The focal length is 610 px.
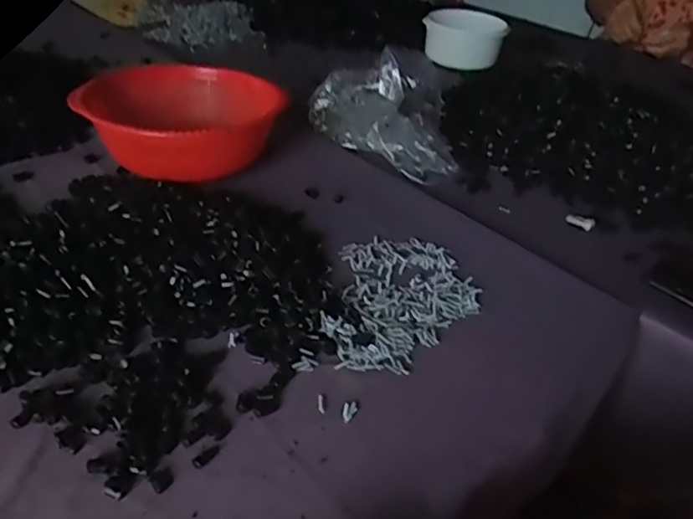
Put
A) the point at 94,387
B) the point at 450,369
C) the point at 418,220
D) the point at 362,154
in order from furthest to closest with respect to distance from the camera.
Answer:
the point at 362,154 → the point at 418,220 → the point at 450,369 → the point at 94,387

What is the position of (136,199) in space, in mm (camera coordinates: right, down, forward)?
(-224, -64, 656)

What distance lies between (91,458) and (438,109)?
0.706 metres

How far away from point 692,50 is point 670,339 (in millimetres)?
970

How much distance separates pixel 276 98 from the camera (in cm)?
77.7

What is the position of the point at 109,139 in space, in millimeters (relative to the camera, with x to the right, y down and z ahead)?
(-268, -136, 693)

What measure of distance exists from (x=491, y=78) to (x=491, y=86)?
0.117ft

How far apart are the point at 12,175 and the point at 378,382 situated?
524 mm

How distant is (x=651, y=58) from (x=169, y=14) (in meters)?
1.027

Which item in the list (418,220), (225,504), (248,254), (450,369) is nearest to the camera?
(225,504)

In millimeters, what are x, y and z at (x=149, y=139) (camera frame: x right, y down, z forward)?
(-213, -130, 662)

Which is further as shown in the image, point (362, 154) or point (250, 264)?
point (362, 154)

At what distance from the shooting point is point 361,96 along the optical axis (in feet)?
3.103

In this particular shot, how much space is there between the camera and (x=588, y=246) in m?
0.736

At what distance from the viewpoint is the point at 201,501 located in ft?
1.378

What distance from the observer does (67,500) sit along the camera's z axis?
0.409 metres

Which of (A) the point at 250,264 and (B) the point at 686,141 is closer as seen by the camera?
(A) the point at 250,264

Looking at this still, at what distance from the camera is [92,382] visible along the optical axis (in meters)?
0.491

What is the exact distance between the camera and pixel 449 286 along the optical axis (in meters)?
0.629

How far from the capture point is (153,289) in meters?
0.572

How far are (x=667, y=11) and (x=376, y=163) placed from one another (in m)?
0.932

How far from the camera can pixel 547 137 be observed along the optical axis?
899 millimetres
